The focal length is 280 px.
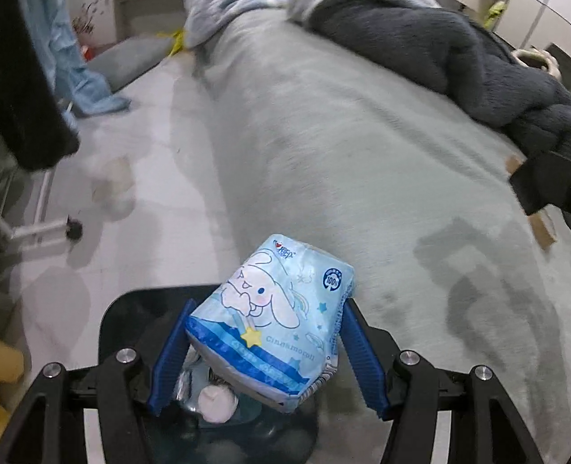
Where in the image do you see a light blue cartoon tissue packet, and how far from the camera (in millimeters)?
(274, 320), 101 millimeters

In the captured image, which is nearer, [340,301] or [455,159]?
[340,301]

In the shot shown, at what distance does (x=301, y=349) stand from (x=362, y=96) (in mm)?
268

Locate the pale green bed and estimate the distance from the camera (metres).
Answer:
[359,186], 0.216 metres

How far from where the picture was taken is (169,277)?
56.2 centimetres

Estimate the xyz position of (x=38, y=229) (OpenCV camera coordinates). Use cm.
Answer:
(-58.9, -0.6, 46.2)

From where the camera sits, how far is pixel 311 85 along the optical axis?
278 millimetres

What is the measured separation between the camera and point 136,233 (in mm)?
593

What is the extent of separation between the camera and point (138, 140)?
74.3 centimetres

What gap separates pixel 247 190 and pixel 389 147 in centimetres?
21.2

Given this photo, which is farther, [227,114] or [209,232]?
[209,232]

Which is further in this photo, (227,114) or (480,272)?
(227,114)

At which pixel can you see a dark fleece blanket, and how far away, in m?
(471, 65), 0.277 m

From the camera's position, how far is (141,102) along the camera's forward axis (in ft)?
2.756

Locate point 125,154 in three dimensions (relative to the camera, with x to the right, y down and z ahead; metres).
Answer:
(-0.479, -0.234, 0.705)

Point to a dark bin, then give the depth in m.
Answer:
(121, 316), 0.254 m

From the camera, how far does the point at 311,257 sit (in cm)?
12.6

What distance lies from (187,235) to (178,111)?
1.648 feet

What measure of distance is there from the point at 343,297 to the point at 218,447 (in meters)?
0.489

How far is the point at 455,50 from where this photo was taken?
0.271 metres

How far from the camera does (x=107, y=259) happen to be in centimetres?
54.2
